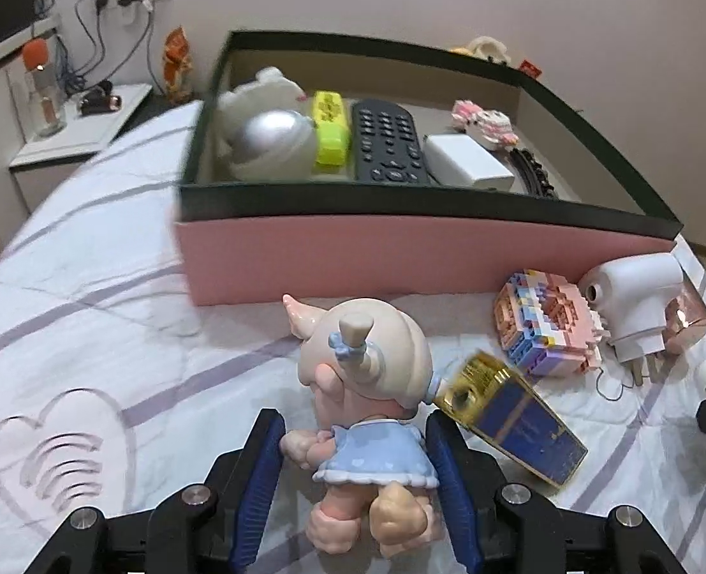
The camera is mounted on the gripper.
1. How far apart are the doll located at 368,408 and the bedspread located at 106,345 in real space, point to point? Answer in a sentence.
The bedspread located at 106,345 lies at a distance from the doll located at 368,408 of about 110mm.
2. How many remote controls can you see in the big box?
There is one remote control in the box.
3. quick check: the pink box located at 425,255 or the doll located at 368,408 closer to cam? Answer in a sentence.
The pink box located at 425,255 and the doll located at 368,408 differ in depth, and the closer of them is the doll.
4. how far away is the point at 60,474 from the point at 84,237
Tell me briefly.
Straight-line distance, the point at 84,237 to the point at 60,474: 122mm.
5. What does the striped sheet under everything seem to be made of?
It seems to be made of fabric.
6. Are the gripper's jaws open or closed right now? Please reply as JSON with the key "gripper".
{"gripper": "open"}
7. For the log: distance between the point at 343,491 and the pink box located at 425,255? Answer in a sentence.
distance from the point at 343,491 to the pink box located at 425,255 is roughly 103mm
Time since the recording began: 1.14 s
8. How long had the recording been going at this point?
The recording had been going for 1.14 s.
